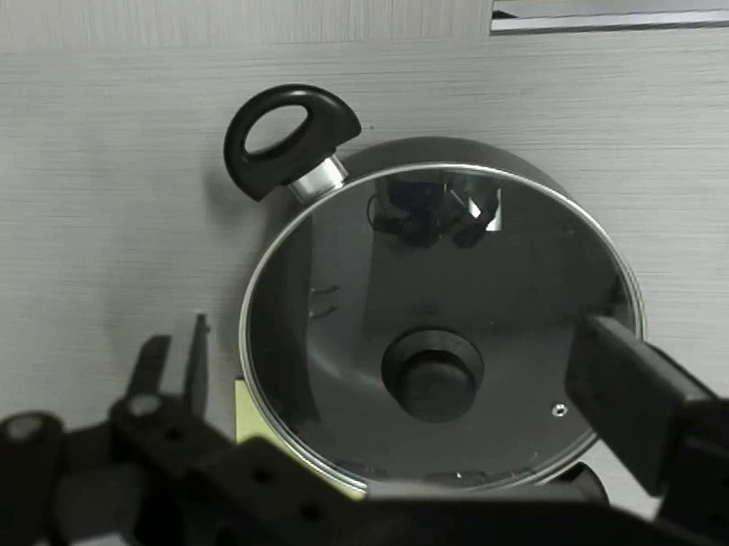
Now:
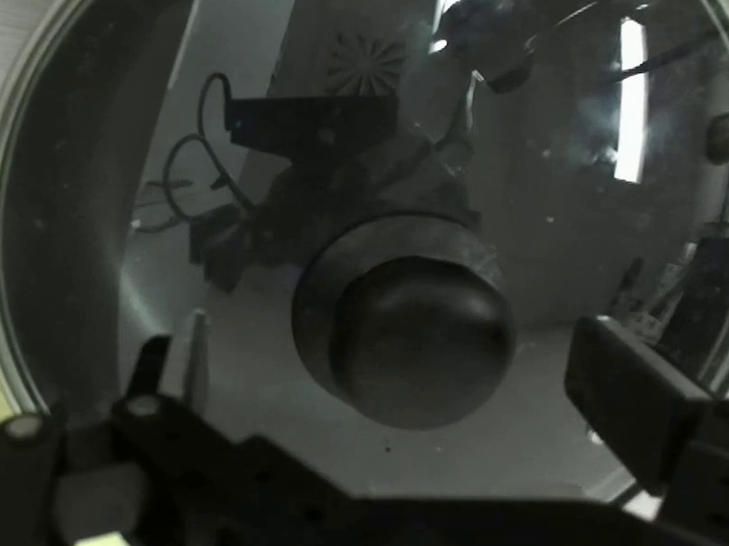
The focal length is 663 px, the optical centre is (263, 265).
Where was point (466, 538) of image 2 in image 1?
on the gripper
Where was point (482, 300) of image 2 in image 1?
[461, 371]
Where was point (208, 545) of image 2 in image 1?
on the gripper
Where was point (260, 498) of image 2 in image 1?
on the gripper
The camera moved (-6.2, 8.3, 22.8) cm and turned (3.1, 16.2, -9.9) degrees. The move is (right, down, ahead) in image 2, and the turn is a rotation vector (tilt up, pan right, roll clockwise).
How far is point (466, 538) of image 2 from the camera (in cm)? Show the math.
Match in image 1: it moves with the camera, so can't triangulate
Estimated depth ≈ 8.9 cm
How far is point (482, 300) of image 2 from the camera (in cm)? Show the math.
Match in image 1: (461, 371)
Lens distortion: small
With the camera's turn undone = (461, 371) rotated by (-3.1, -16.2, 9.9) degrees = (246, 419)
Disparity in x = 246 - 482 = -236 px
Pixels from centre = 246 - 263 = -17 px
Depth = (focal length * move right - pixels from centre * move ahead) / disparity = (663 * (-6.2) - (-17) * 22.8) / (-236) = (-4110.6 - (-387.6)) / (-236) = -3723 / (-236) = 15.8 cm
